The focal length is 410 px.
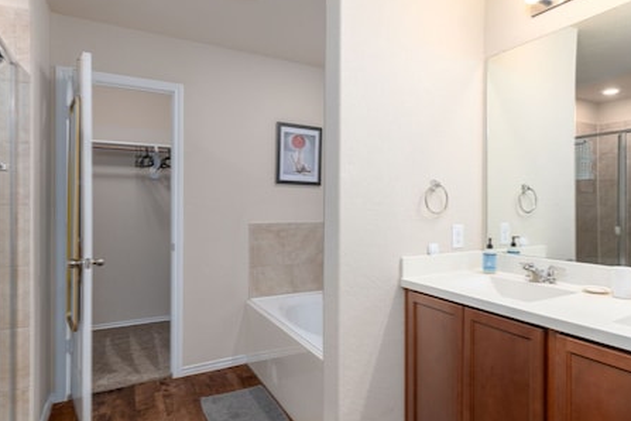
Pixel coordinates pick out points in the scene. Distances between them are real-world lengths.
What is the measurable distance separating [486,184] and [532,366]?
43.9 inches

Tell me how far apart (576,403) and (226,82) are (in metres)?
3.00

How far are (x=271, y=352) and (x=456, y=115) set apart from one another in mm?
1861

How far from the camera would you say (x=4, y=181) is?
211 centimetres

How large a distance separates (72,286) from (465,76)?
2.45 metres

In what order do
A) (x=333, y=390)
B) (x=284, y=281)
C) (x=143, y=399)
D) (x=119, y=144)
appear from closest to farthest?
(x=333, y=390), (x=143, y=399), (x=284, y=281), (x=119, y=144)

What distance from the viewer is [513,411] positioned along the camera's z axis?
54.5 inches

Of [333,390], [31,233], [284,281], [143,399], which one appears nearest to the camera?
[333,390]

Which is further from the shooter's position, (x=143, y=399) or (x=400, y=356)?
(x=143, y=399)

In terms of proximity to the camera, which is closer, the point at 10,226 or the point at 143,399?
the point at 10,226

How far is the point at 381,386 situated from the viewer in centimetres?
192

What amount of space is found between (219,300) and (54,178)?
1337 mm

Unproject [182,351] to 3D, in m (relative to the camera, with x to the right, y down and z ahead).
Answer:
(-0.93, 1.01, 3.12)

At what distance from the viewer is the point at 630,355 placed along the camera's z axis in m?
1.03

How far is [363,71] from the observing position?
1834mm

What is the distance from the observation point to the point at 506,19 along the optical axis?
2.03m

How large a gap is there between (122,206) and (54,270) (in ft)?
5.72

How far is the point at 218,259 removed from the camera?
3236 mm

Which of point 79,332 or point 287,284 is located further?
point 287,284

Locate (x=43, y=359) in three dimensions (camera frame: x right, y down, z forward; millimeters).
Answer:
(-1516, 840, 2541)

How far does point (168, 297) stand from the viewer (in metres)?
4.59

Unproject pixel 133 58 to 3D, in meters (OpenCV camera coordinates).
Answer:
(-1.23, -1.05, 2.98)

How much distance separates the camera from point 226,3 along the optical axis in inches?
99.1
